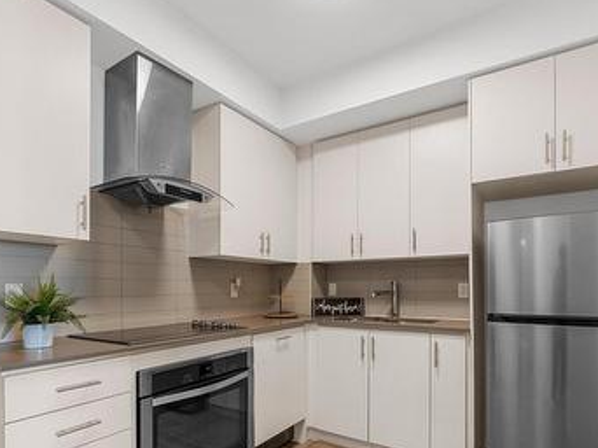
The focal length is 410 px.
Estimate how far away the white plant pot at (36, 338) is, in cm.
170.0
